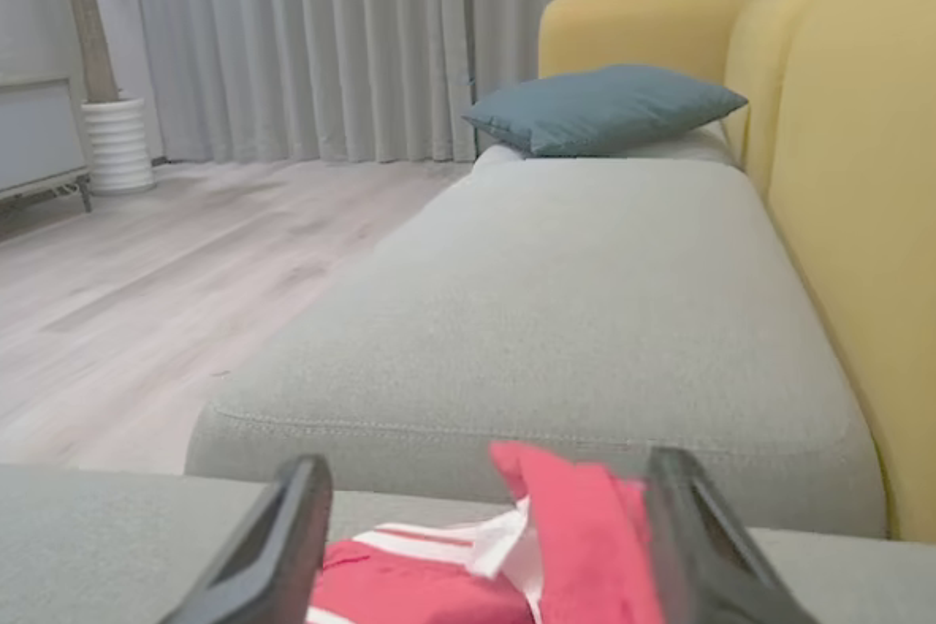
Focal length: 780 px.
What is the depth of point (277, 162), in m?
3.924
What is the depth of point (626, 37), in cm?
257.4
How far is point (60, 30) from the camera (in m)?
3.223
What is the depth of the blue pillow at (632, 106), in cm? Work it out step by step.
True span: about 51.2 cm
Opposite edges: (487, 132), (727, 90)
Span in the image = sqrt((727 - 487)^2 + (132 - 90)^2) = 244 px
Distance = focal length * true span / span in the image = 780 * 51.2 / 244 = 163.7 cm
